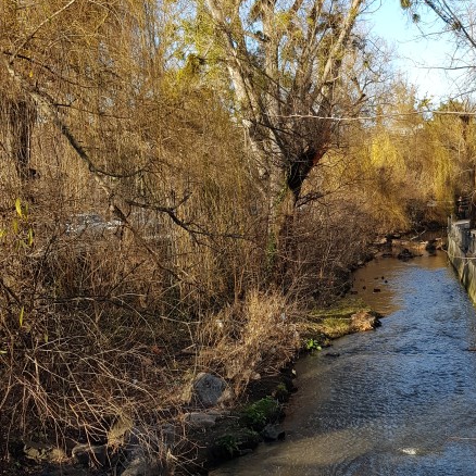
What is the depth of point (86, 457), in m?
7.496
